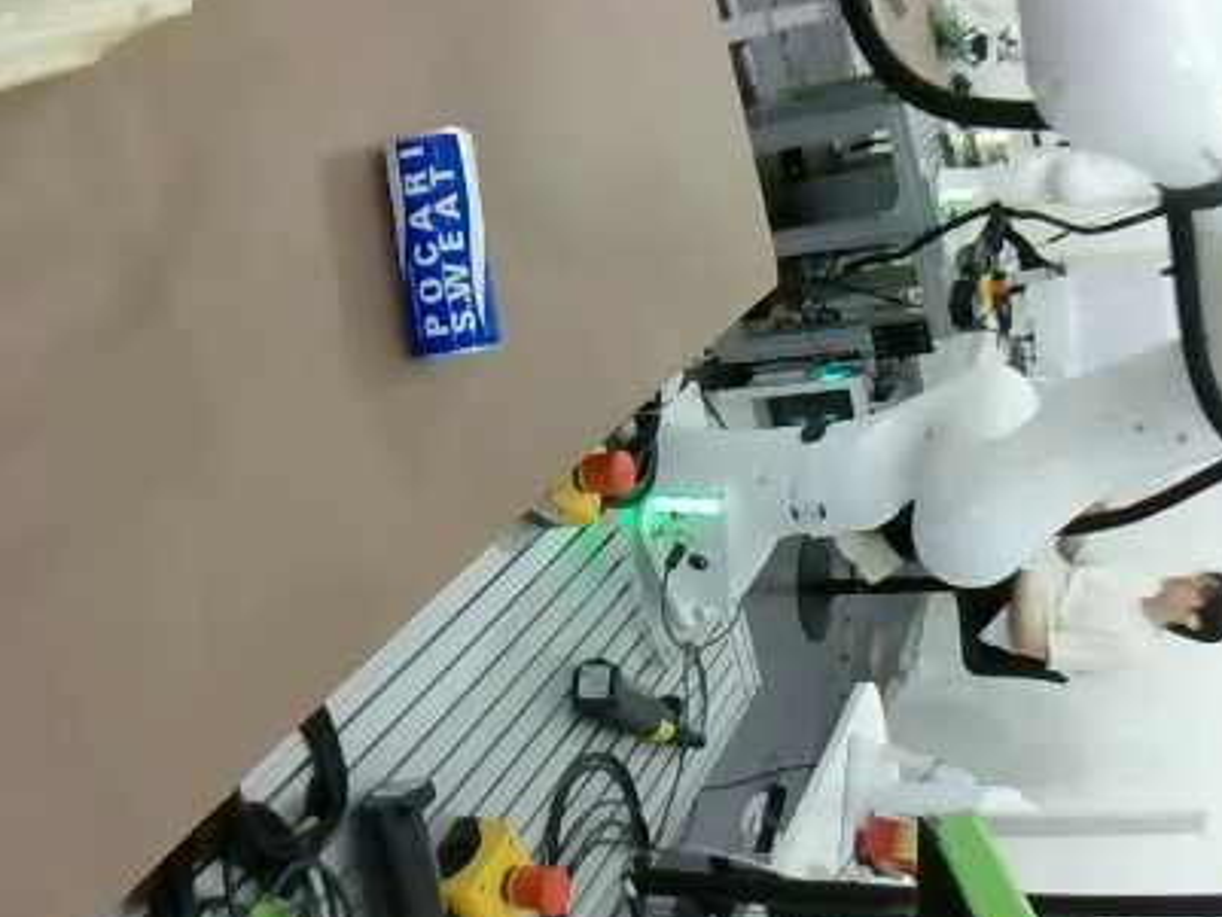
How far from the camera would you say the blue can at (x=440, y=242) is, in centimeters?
61.6cm

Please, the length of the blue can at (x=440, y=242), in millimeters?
133mm

